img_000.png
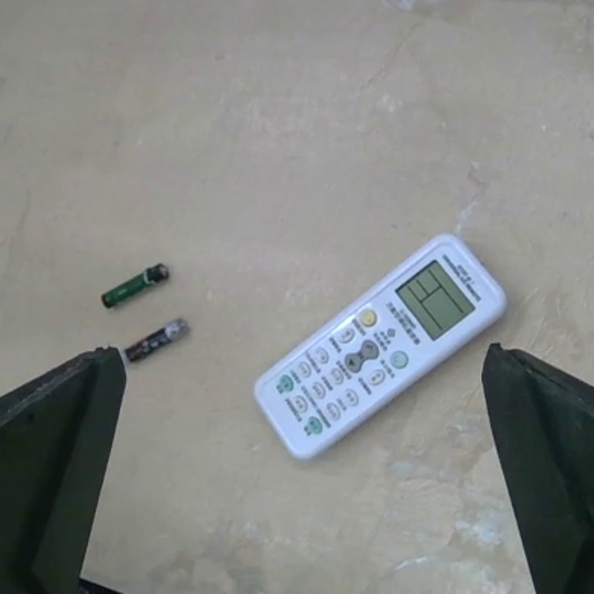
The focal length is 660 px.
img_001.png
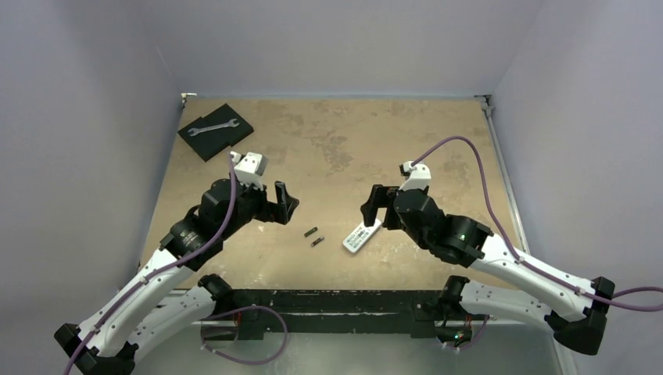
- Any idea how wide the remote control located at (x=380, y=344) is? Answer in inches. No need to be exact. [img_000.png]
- 2in.
